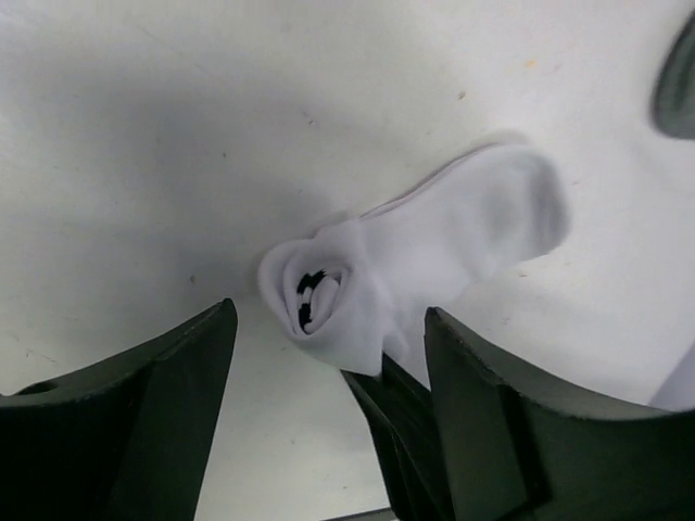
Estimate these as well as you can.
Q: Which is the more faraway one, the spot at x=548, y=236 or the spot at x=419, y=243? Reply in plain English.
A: Looking at the spot at x=548, y=236 and the spot at x=419, y=243, the one further back is the spot at x=548, y=236.
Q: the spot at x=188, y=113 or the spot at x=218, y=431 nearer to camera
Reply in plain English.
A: Between the spot at x=188, y=113 and the spot at x=218, y=431, the one closer to the camera is the spot at x=188, y=113.
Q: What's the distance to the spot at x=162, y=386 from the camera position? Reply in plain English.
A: The distance from the camera to the spot at x=162, y=386 is 3.5 inches.
